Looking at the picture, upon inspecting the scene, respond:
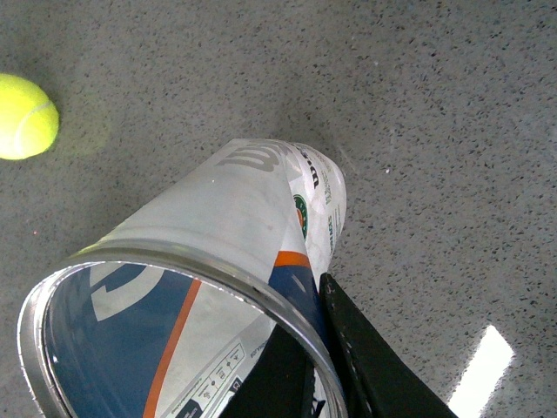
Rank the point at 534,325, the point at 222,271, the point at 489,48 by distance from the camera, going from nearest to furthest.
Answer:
the point at 222,271 → the point at 489,48 → the point at 534,325

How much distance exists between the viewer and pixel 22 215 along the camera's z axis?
358mm

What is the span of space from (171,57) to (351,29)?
0.14 meters

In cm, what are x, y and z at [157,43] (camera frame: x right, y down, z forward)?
(-10.1, -14.2, 28.6)

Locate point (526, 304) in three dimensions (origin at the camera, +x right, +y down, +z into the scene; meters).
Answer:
(0.179, 0.065, 0.247)

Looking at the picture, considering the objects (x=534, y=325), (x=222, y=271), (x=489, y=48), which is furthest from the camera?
(x=534, y=325)

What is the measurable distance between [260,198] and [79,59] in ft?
1.01

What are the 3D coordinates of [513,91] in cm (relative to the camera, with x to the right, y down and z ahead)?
(15.4, -8.1, 22.6)

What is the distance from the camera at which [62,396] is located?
9.0 cm

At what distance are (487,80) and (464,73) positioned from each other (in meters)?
0.02

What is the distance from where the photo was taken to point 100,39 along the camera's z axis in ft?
0.98

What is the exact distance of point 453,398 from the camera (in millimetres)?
272

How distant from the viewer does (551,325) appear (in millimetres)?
245

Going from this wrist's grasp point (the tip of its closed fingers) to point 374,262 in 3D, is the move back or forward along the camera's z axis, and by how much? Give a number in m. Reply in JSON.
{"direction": "forward", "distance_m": 0.168}

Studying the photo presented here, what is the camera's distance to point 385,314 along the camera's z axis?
0.28m

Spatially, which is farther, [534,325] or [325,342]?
[534,325]

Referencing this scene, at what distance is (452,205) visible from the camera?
0.812 feet

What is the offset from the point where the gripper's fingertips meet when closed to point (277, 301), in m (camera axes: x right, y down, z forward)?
(-0.009, -0.004, -0.033)

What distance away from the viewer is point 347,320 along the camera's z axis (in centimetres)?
7.6

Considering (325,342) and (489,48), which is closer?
(325,342)

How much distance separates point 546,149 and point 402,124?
0.09m

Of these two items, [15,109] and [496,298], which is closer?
[496,298]

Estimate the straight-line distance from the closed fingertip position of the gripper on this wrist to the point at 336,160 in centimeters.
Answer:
17.6

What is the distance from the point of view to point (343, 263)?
276 mm

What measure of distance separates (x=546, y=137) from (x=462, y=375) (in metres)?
0.18

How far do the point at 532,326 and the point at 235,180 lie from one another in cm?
26.4

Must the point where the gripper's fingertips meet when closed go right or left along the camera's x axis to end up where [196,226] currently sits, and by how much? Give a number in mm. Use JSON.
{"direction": "left", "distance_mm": 26}
